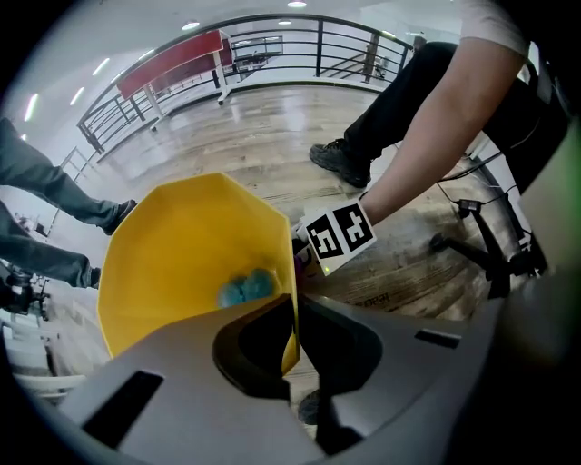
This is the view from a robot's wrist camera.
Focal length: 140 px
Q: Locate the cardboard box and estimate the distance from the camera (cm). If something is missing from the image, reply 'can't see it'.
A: can't see it
